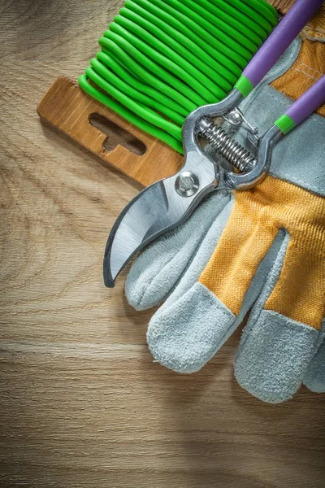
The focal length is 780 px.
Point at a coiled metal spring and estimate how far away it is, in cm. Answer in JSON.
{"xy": [226, 145], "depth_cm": 40.1}
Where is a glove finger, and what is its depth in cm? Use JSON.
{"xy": [274, 343], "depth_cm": 40.0}
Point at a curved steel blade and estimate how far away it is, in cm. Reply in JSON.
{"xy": [154, 215], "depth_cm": 40.3}
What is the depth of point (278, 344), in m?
0.399
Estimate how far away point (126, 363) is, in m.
0.424
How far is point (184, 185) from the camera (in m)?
0.402
